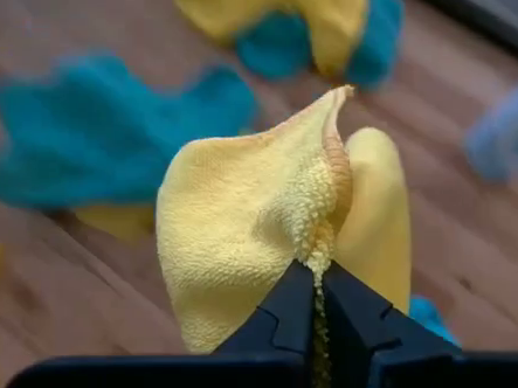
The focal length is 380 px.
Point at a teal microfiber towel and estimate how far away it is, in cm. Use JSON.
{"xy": [99, 130], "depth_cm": 32.3}
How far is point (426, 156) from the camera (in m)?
0.368
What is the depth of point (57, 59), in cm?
39.3
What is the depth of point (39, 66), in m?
0.392
